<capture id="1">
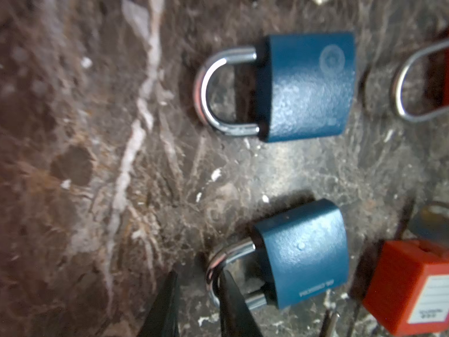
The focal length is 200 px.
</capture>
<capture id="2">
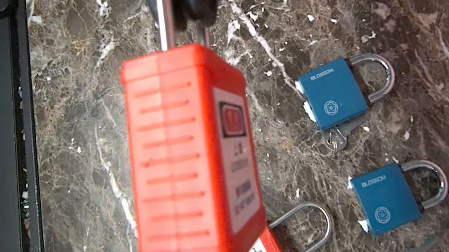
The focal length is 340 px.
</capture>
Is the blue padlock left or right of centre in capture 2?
right
